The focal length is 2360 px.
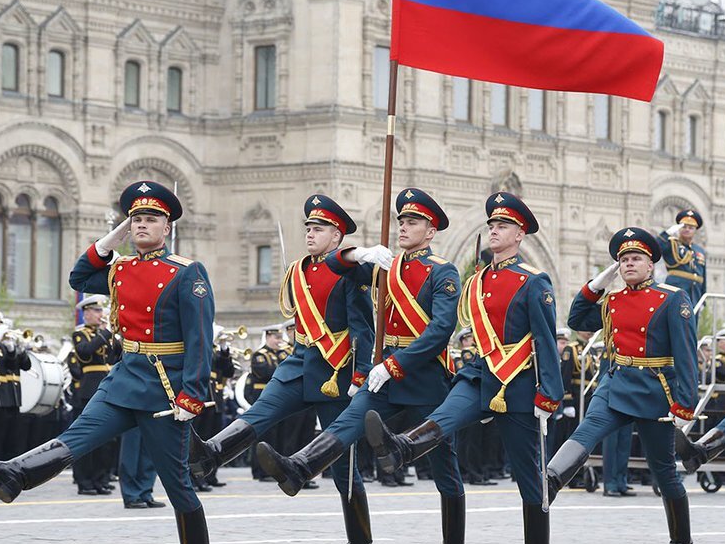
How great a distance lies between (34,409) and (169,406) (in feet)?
39.1

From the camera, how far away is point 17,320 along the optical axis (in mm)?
45210

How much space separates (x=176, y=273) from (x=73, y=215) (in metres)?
35.5

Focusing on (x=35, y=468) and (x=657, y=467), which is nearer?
(x=35, y=468)

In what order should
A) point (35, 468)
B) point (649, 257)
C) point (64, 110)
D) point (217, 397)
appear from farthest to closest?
point (64, 110) > point (217, 397) > point (649, 257) > point (35, 468)

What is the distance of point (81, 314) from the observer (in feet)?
93.2

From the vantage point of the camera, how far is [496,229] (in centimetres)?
1258

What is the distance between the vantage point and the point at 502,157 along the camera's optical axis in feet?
171

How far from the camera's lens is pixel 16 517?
17425mm

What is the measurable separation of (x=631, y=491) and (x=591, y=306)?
9.57 m

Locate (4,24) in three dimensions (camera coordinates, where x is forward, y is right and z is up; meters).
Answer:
(45.66, -6.90, 4.78)

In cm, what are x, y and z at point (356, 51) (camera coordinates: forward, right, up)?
(4832, -12, 452)

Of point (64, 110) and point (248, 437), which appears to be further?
point (64, 110)

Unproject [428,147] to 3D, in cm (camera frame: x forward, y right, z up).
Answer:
(5033, 141, 266)

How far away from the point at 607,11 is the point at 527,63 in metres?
0.58

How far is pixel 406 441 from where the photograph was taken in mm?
11923

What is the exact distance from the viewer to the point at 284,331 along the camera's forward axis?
26496 mm

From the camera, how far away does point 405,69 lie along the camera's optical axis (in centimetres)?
4829

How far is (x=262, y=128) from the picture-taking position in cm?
4923

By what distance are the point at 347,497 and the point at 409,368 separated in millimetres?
892

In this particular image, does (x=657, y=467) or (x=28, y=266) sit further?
(x=28, y=266)

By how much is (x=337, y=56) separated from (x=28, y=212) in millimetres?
6988

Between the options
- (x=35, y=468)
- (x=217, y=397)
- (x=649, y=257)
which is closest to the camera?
(x=35, y=468)
